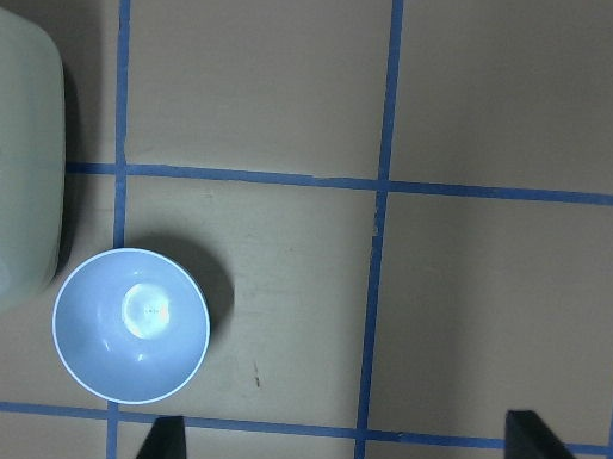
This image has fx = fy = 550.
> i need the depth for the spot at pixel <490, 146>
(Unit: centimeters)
49.8cm
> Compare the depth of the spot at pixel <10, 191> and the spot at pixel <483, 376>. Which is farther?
the spot at pixel <483, 376>
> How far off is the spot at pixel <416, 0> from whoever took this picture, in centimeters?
48.5cm
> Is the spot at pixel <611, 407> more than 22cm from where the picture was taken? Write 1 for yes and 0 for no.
1
